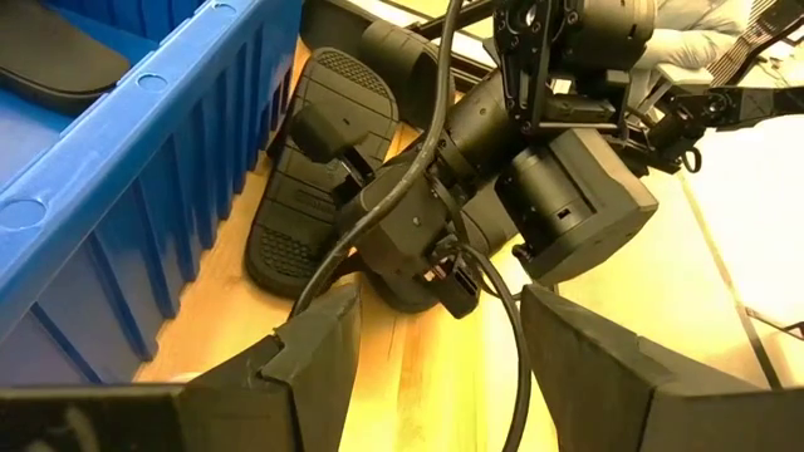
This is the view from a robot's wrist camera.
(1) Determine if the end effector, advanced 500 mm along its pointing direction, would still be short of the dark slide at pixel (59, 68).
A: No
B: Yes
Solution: A
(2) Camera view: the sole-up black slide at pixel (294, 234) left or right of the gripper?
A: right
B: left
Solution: B
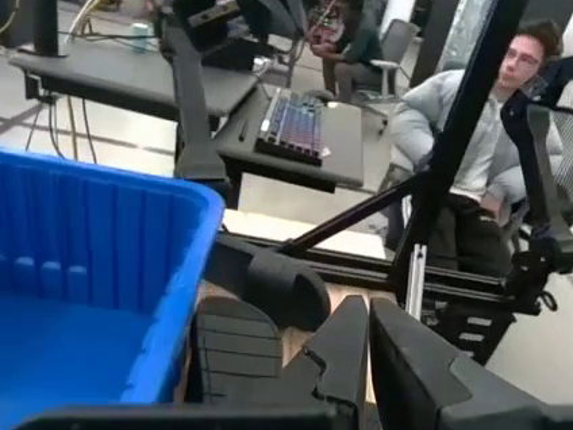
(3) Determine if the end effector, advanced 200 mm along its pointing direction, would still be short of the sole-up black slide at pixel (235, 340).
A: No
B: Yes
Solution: B
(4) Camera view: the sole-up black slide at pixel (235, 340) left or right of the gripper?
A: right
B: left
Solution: B
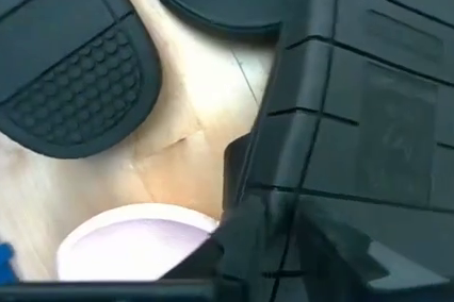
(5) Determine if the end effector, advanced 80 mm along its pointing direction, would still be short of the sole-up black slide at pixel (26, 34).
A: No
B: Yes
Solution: A
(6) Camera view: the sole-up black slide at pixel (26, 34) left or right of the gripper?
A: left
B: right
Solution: A
